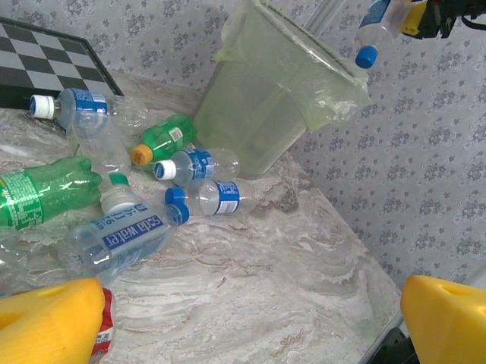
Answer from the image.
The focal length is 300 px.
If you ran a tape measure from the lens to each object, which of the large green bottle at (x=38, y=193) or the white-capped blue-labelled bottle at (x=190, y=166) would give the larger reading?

the white-capped blue-labelled bottle

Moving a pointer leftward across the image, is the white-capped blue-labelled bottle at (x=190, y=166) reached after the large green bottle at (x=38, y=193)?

no

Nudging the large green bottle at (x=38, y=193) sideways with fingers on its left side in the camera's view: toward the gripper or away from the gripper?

toward the gripper

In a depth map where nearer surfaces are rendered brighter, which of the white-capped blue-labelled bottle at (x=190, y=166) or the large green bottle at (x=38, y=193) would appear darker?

the white-capped blue-labelled bottle

